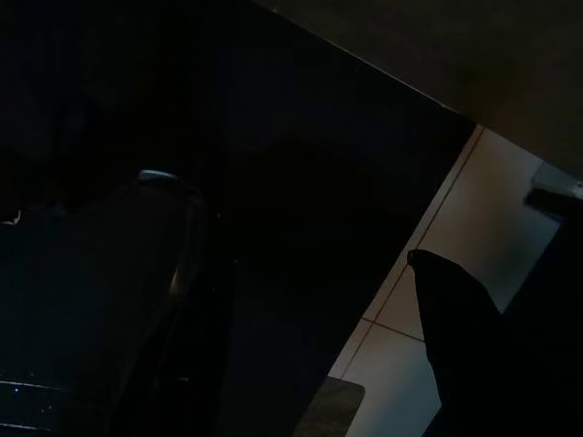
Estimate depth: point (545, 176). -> 26.3 inches
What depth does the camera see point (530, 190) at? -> 27.2 inches
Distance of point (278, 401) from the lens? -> 30.9 inches
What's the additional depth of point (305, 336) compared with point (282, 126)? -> 4.6 inches
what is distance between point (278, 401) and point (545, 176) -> 25.3 inches
